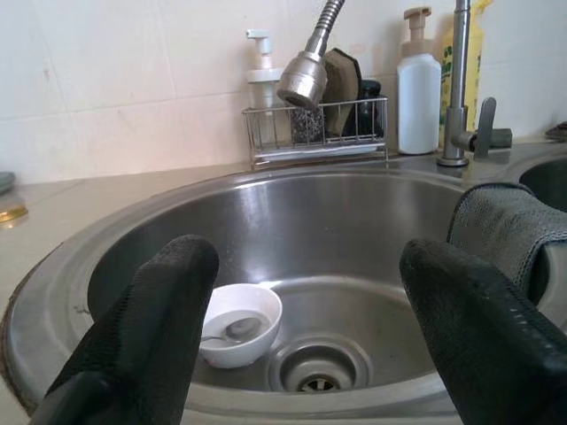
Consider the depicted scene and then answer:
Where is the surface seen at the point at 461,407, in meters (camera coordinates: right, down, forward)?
(0.036, 0.041, 0.074)

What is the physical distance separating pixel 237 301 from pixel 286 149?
0.730 ft

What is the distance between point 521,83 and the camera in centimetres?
54.2

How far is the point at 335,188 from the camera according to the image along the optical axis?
1.649 ft

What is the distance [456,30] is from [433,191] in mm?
190

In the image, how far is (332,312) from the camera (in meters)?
0.494

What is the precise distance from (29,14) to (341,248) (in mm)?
575

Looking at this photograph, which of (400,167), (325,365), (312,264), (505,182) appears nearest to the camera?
(505,182)

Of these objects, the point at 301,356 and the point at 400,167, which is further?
the point at 400,167

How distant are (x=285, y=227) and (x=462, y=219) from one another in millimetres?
232

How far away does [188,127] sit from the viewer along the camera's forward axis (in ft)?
1.921

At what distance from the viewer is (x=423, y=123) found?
506 millimetres

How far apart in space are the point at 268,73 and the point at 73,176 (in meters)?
0.383

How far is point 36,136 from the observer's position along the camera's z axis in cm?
59.7

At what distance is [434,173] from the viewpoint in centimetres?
45.6

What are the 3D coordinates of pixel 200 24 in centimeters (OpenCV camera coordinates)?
(-12.6, -27.8, 53.2)

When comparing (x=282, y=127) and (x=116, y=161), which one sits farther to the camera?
(x=116, y=161)

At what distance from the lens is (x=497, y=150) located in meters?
0.510

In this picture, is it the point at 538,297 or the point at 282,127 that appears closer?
the point at 538,297

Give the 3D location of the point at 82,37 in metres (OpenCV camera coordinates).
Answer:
(-0.308, -0.264, 0.542)

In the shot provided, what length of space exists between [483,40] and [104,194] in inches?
22.25

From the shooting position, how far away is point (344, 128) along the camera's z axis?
1.686 ft

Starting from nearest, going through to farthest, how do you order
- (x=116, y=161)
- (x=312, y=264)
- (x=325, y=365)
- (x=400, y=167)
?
(x=325, y=365) → (x=400, y=167) → (x=312, y=264) → (x=116, y=161)
